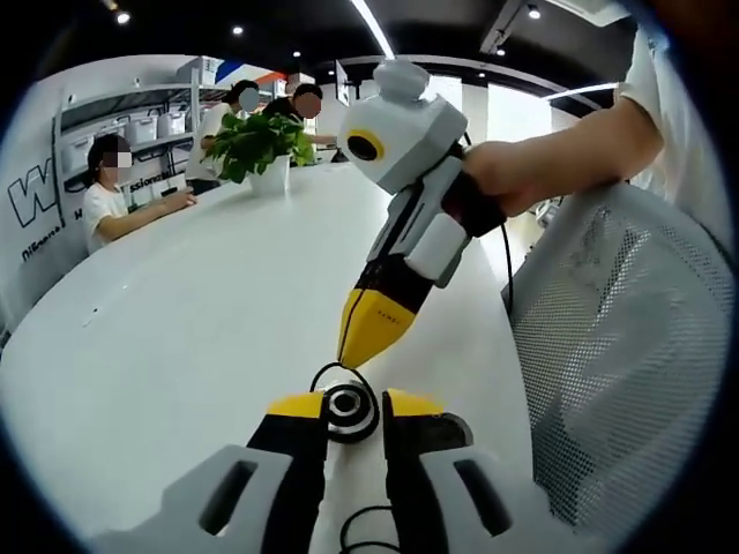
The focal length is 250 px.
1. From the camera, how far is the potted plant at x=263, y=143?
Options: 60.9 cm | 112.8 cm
60.9 cm
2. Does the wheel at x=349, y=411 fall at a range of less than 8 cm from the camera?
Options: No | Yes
No
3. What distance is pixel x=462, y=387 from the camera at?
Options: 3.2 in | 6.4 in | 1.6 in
6.4 in
